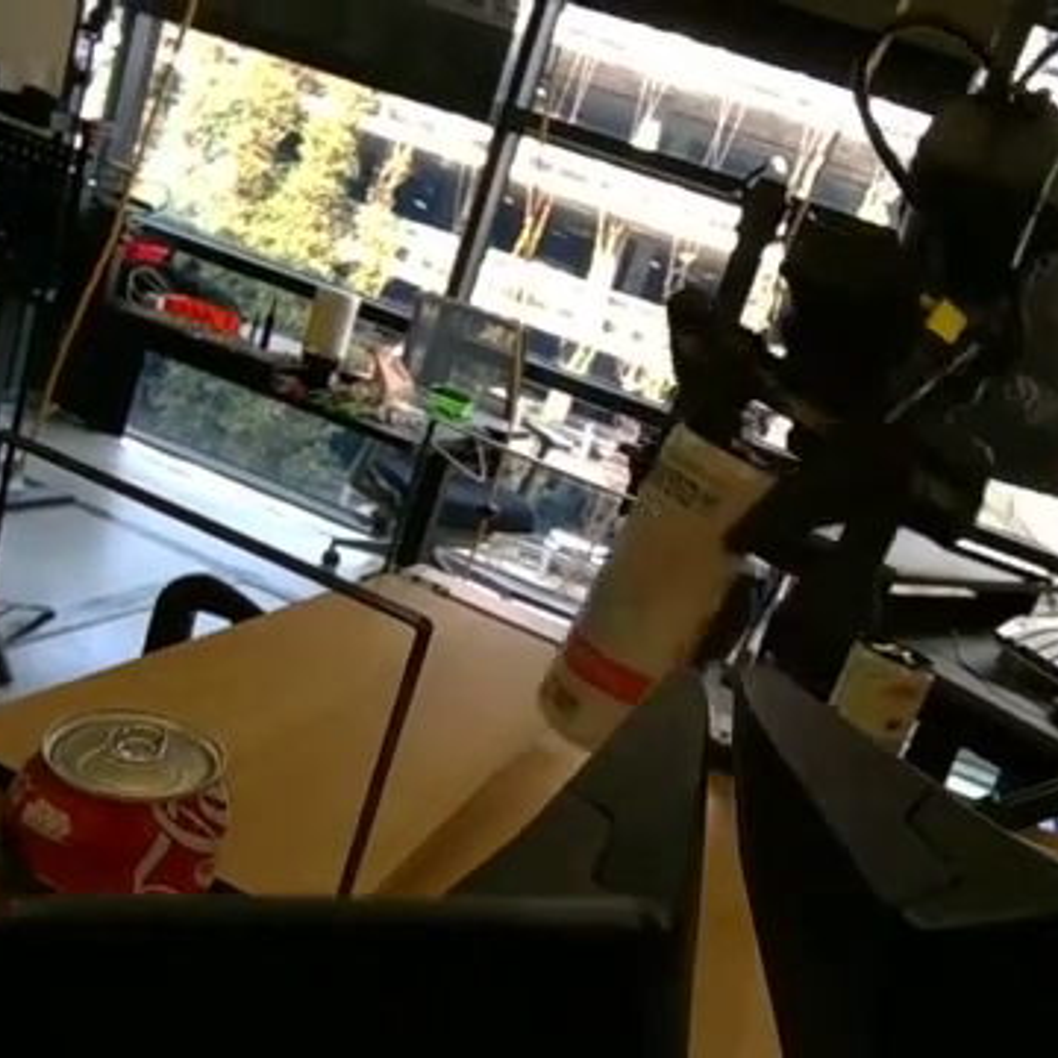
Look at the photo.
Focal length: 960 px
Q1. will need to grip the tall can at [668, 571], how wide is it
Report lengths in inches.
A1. Roughly 2 inches.

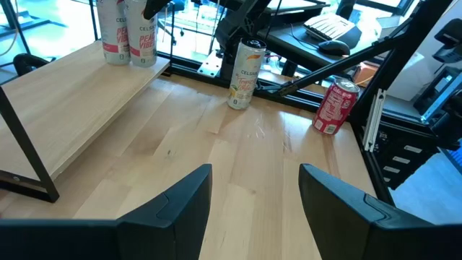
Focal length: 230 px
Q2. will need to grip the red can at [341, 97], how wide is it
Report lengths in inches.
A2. Roughly 2 inches.

